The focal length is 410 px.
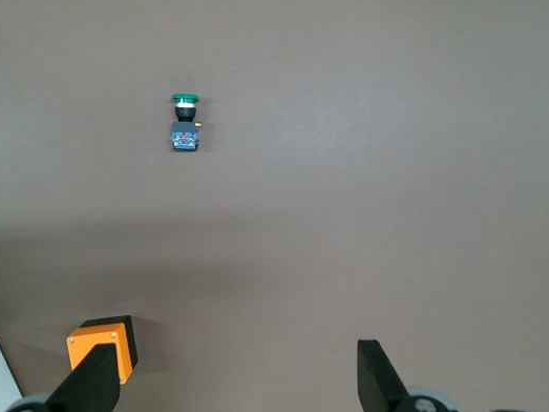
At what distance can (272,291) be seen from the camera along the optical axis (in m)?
0.63

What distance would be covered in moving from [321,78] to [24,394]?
0.67m

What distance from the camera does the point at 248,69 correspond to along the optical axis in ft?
1.93

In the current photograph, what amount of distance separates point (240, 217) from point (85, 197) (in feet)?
0.77

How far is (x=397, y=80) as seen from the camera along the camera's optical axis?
59.9cm

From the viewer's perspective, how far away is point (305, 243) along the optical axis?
621mm

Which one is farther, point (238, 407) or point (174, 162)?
point (238, 407)

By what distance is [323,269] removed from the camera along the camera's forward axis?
0.63m

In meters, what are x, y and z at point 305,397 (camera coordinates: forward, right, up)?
(0.650, 0.050, -0.305)

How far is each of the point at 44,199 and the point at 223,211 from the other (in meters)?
0.27

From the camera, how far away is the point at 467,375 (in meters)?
0.66

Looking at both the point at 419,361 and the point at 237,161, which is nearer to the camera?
the point at 237,161

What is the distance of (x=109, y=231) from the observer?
606 millimetres

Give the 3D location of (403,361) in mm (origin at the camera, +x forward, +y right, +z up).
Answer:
(649, 204, -245)

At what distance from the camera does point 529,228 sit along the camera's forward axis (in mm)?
632

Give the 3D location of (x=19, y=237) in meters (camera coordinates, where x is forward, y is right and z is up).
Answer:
(0.600, -0.385, -0.047)

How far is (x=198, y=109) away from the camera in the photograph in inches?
23.33

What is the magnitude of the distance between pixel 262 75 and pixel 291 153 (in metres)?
0.12

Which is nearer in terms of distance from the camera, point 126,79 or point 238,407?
point 126,79

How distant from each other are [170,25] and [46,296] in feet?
1.47

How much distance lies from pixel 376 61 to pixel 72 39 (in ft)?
1.45
